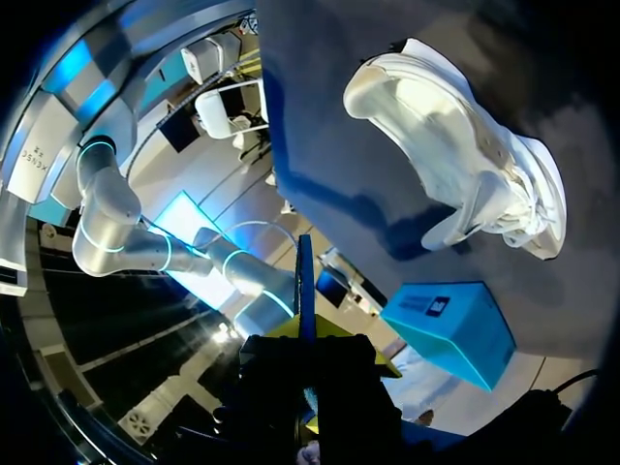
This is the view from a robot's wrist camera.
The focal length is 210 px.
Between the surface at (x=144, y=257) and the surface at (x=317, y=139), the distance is 505 mm.
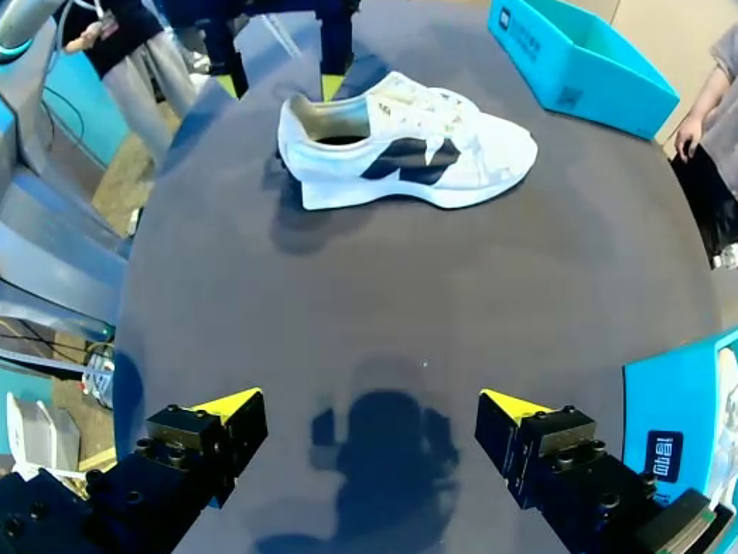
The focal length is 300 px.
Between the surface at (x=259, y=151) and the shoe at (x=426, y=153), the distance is 241 mm.
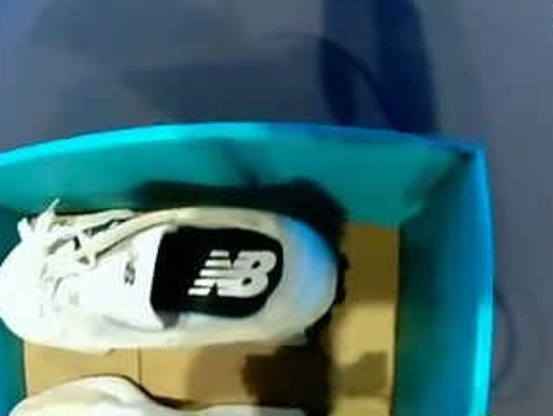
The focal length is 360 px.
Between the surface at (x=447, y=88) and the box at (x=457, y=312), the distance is 248 mm.
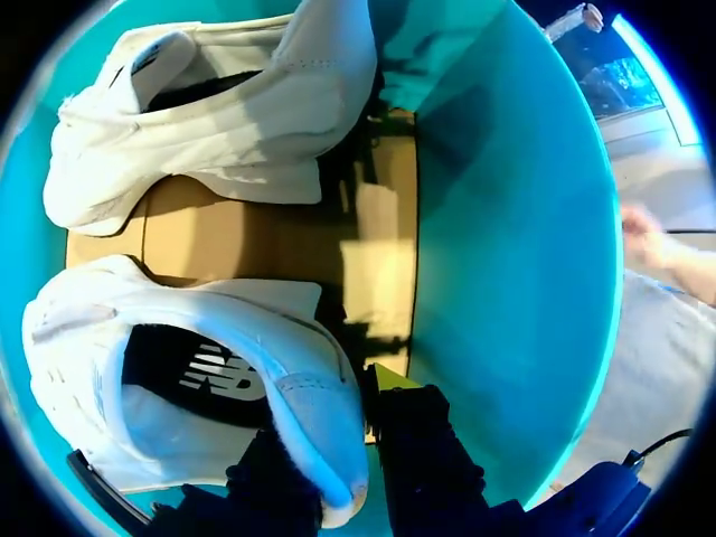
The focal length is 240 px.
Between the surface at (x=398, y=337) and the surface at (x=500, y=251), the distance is 100 mm.
